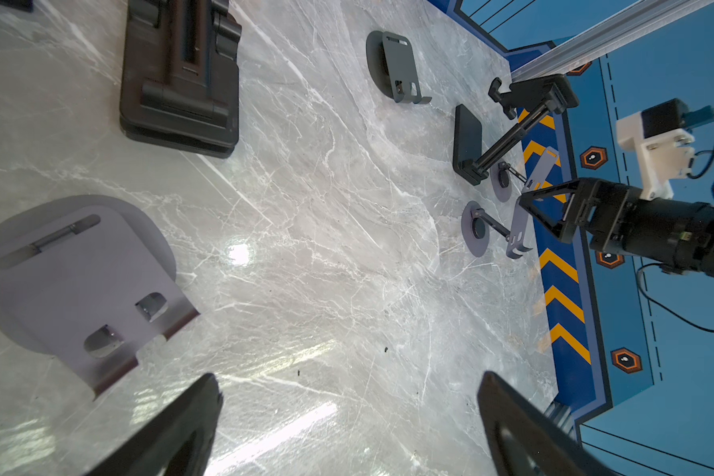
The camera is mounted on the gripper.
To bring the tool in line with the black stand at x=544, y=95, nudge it right.
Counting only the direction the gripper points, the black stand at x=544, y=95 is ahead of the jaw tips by 0.323 meters.
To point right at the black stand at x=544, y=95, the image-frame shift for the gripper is up.
